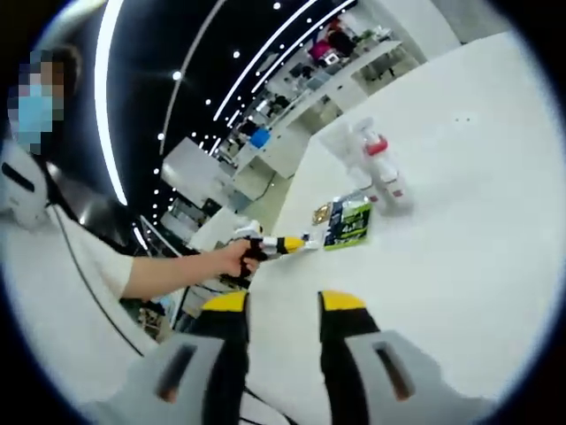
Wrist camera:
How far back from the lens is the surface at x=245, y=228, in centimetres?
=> Approx. 47.8 cm
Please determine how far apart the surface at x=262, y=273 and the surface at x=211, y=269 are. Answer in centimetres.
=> Approx. 20.4 cm
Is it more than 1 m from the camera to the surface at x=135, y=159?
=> Yep
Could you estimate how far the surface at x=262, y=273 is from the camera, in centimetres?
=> Approx. 55.7 cm
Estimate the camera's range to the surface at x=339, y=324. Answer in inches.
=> Approx. 2.8 in
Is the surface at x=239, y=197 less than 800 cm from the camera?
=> Yep
